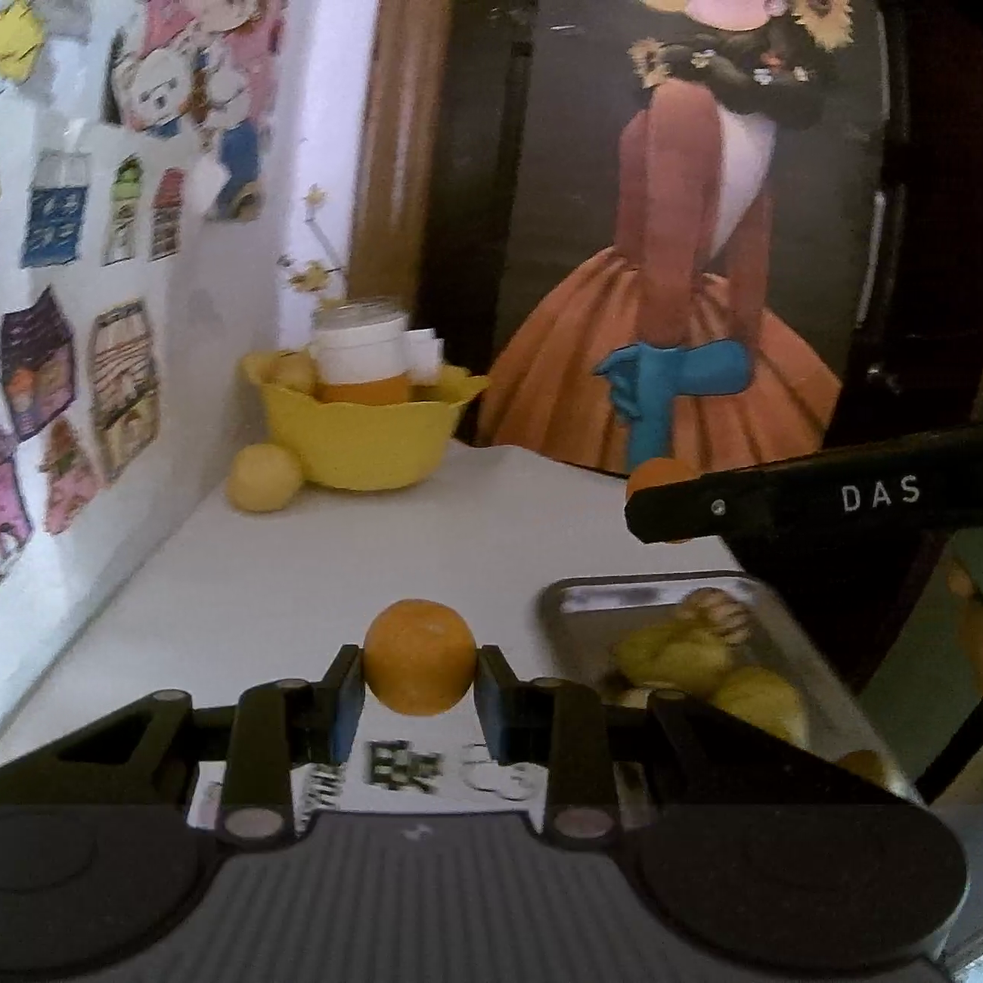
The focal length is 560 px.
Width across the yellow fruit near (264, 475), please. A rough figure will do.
It measures about 6 cm.
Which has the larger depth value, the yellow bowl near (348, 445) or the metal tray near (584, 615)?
The farther one is the yellow bowl.
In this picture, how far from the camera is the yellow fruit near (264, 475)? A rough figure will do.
Around 43 cm.
